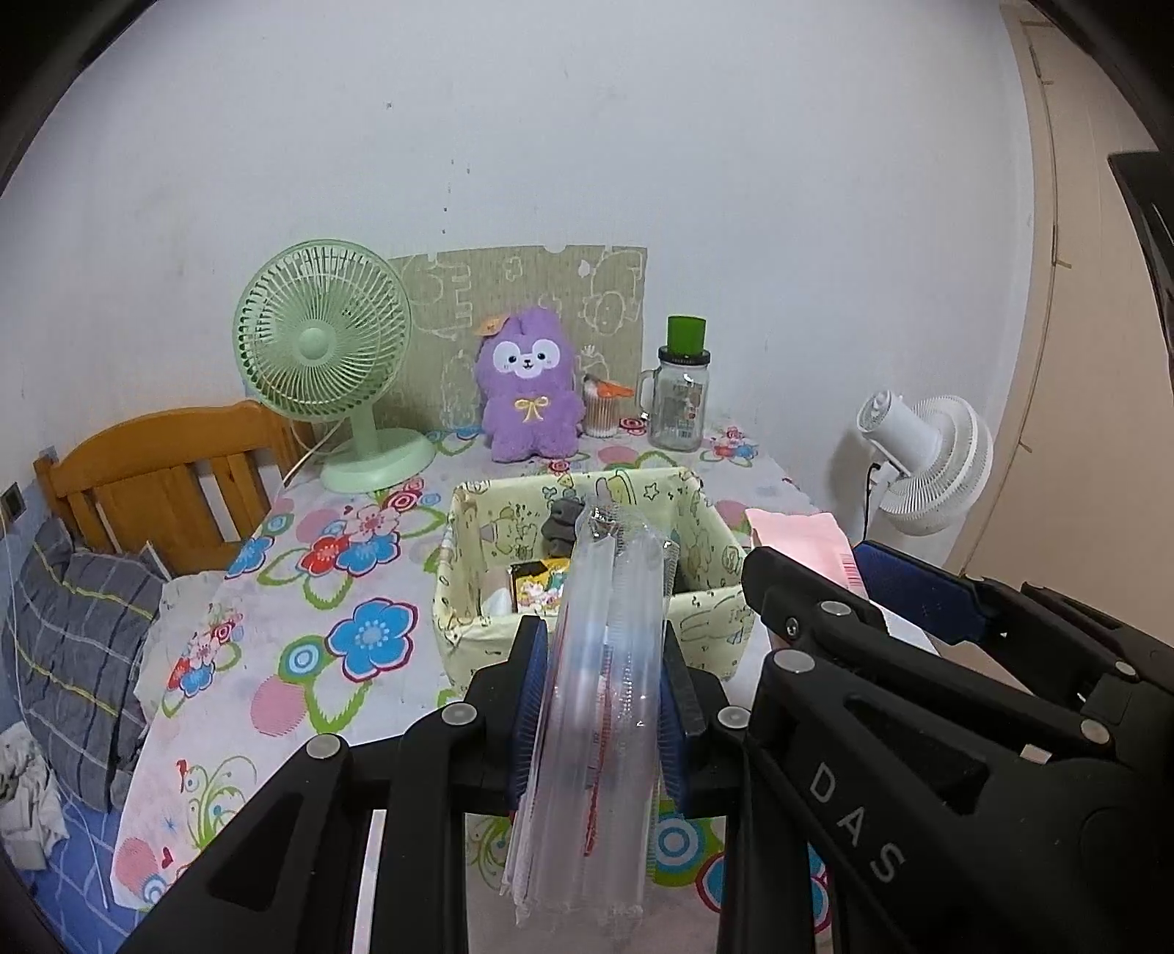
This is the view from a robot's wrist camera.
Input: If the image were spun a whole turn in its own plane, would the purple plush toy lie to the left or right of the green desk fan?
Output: Right.
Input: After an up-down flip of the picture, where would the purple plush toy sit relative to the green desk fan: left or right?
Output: Right.
